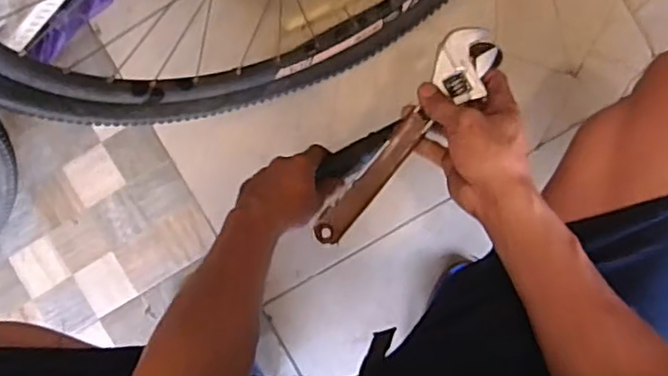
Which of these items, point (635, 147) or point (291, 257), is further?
point (291, 257)

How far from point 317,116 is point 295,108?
0.030 meters

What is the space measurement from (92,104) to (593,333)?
514mm

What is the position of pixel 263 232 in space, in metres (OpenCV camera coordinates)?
(-0.065, 0.041, 0.585)

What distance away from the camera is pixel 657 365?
434 millimetres

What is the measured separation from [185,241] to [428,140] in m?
0.395

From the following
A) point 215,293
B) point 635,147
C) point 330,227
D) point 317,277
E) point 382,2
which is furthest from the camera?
point 317,277

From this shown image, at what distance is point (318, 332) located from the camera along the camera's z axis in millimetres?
853

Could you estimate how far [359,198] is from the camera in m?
0.597

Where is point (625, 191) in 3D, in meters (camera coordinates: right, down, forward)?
(0.238, 0.003, 0.523)

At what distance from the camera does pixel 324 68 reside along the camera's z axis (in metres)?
0.805

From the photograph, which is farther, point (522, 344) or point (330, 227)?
point (330, 227)

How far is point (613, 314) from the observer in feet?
1.517

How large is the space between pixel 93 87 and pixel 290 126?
0.262 m

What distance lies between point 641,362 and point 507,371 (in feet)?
0.358

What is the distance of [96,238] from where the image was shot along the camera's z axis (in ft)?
2.829

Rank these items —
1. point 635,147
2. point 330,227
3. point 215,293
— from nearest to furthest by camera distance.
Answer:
point 215,293 → point 635,147 → point 330,227

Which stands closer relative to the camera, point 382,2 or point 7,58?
point 7,58

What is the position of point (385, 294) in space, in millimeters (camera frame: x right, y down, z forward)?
(68, 140, 845)

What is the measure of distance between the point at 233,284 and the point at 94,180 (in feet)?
1.446

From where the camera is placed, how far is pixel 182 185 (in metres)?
0.845

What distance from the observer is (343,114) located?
2.729 feet

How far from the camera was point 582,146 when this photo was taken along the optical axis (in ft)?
1.846
